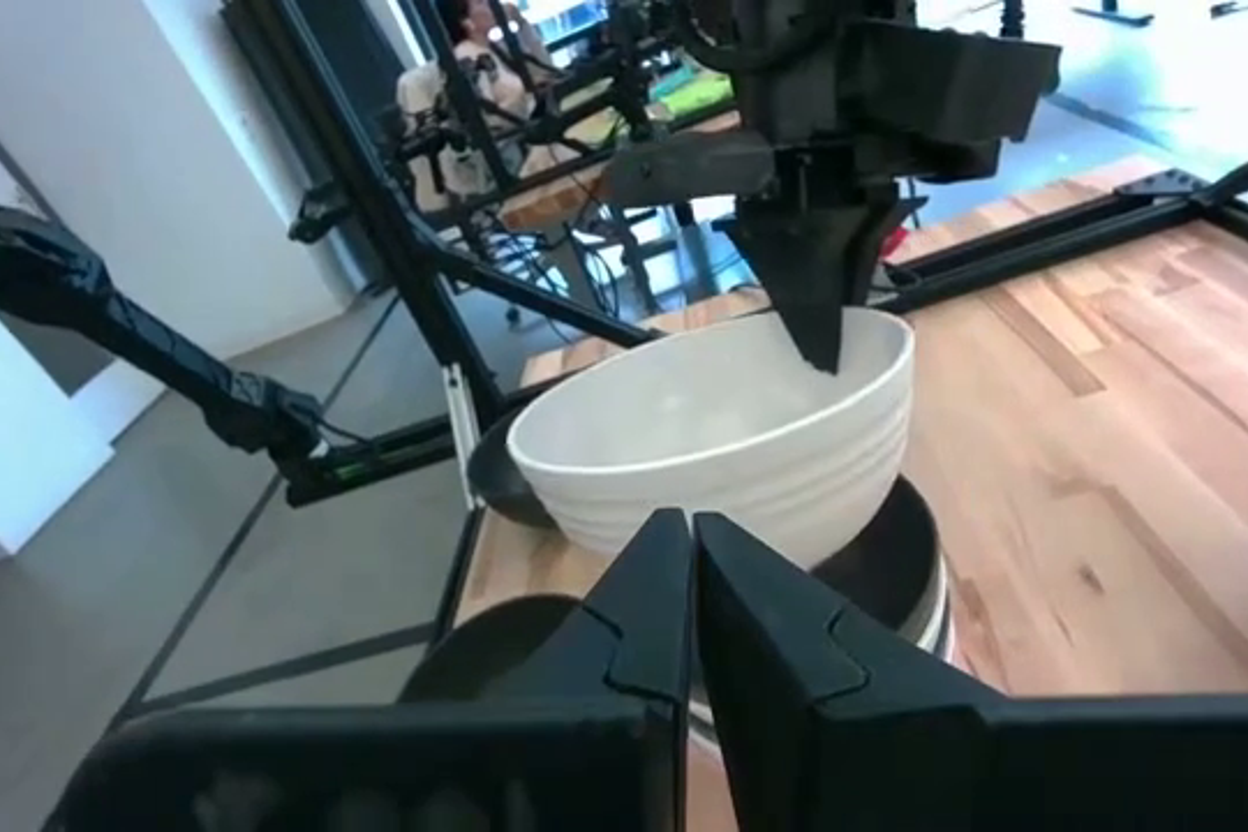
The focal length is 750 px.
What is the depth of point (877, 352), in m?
0.294
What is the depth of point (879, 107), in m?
0.267
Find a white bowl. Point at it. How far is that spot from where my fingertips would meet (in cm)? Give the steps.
Where the fingertips would meet: at (709, 541), depth ~ 10.9 cm
White bowl: at (701, 426), depth ~ 35.3 cm
Forward = object depth - fingertip depth = 35.3 - 10.9 = 24.4 cm
Right of the fingertips ~ 2.0 cm
Down from the fingertips ~ -1.3 cm
Distance = sqrt(forward**2 + right**2 + down**2) = sqrt(24.4**2 + 2.0**2 + (-1.3)**2) = 24.5 cm
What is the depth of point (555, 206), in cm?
181.1
